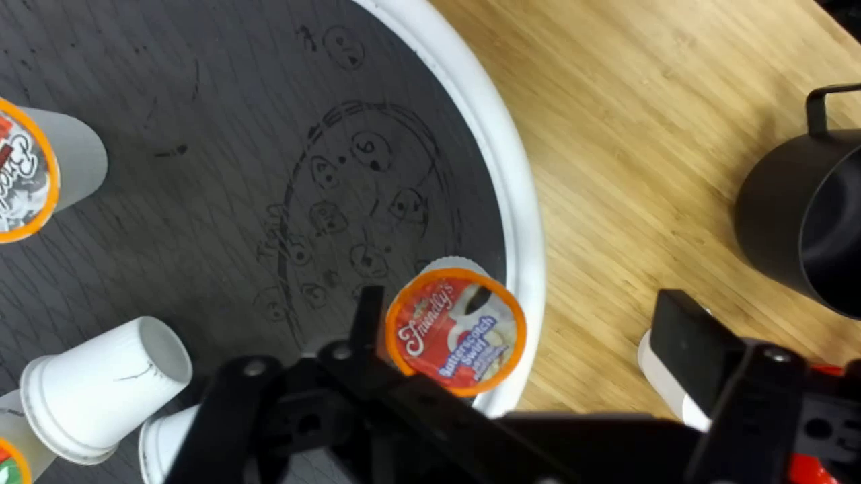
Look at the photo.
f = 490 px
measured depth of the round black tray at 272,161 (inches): 8
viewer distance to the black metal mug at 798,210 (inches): 12
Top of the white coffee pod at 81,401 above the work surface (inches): 9
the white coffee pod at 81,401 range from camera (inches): 7
